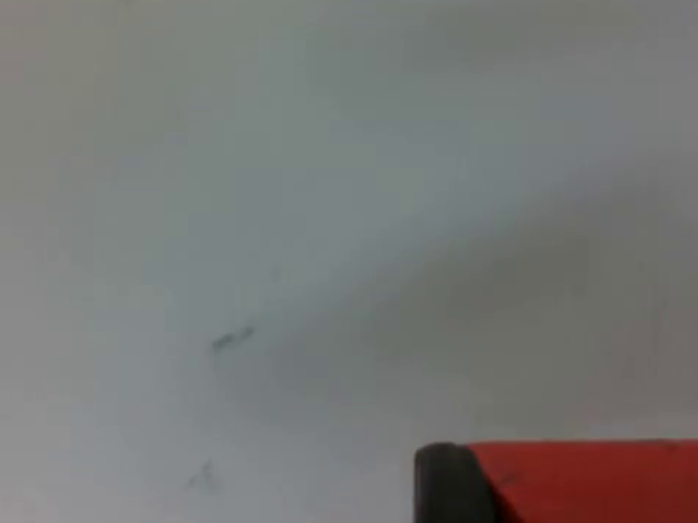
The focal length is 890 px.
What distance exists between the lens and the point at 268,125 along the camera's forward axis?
236mm

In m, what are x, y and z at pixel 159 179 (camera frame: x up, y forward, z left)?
(0.021, 0.231, 0.049)

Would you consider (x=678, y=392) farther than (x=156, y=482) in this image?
Yes

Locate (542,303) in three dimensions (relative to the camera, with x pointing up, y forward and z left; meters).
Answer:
(-0.011, 0.246, -0.053)

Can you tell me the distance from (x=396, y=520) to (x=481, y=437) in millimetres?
32

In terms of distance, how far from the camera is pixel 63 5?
9.00 inches

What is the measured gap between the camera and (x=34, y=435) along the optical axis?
8.80 inches

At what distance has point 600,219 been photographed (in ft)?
0.820

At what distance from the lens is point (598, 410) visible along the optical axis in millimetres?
248

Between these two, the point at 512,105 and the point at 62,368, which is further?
the point at 512,105

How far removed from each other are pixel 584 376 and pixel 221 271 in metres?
0.103

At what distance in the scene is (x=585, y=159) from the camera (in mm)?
250

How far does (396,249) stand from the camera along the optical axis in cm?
24.0

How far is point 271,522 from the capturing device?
0.232 meters

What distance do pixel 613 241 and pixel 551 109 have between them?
40 mm

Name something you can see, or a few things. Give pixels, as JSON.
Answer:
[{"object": "block", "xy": [639, 511]}]

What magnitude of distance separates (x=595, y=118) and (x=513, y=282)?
0.052m

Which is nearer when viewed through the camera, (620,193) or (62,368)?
(62,368)
